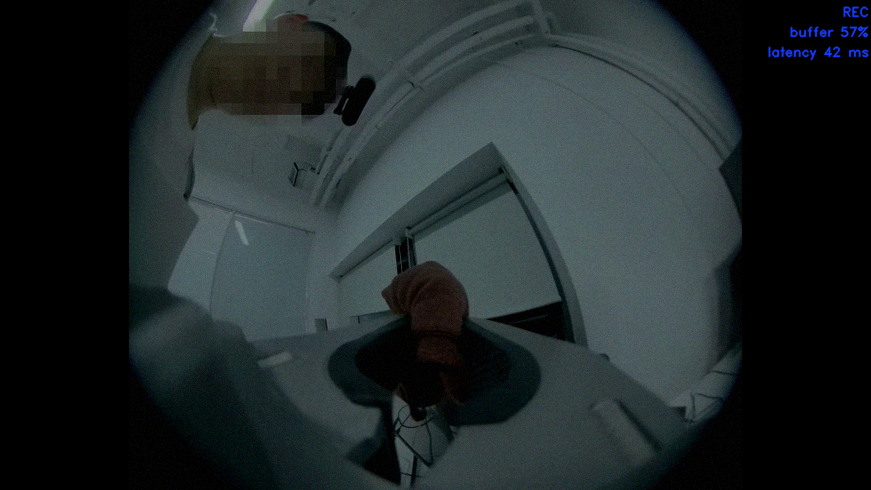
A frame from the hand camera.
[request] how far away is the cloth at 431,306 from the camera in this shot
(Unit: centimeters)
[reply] 9 centimeters
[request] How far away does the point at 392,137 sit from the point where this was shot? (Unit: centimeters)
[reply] 141 centimeters
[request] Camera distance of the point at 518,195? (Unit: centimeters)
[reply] 63 centimeters
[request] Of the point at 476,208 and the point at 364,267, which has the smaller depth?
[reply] The point at 476,208
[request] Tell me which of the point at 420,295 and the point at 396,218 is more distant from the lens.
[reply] The point at 396,218
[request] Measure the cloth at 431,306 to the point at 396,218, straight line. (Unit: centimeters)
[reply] 88 centimeters
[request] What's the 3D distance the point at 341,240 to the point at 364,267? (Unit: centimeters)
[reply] 55 centimeters
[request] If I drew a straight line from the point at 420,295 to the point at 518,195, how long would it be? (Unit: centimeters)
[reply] 73 centimeters
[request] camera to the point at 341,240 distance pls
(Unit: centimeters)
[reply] 152 centimeters
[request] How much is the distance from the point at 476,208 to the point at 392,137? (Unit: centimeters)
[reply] 142 centimeters
